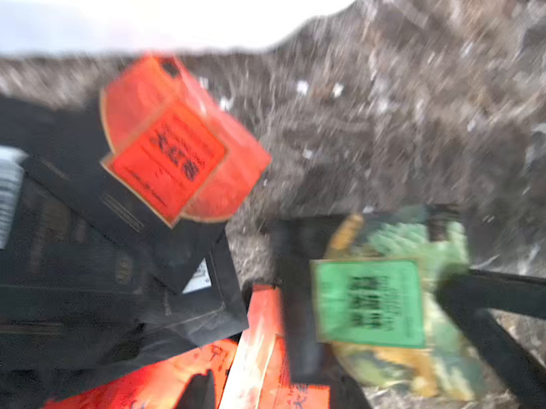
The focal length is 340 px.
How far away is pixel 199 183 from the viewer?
164 mm

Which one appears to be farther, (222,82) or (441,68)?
(441,68)

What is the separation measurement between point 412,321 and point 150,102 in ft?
0.473

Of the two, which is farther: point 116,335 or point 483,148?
point 483,148

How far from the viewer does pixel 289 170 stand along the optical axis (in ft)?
0.665

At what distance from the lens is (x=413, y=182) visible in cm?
25.3

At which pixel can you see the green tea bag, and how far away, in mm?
(369, 303), 143 mm

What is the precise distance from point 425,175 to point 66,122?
0.235 meters

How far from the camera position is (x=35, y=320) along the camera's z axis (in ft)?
0.396

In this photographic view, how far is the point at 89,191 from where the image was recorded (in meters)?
0.136

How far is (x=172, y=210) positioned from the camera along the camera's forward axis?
0.505 ft

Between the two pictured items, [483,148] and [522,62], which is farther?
[522,62]

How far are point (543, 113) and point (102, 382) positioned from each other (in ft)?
1.499

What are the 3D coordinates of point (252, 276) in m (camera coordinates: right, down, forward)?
(-0.011, 0.036, 0.185)

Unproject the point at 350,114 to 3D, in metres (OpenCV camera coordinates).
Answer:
(0.053, -0.058, 0.230)

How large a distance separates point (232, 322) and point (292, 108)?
0.121 metres

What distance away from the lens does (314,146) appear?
0.213 metres

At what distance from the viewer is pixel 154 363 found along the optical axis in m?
0.139
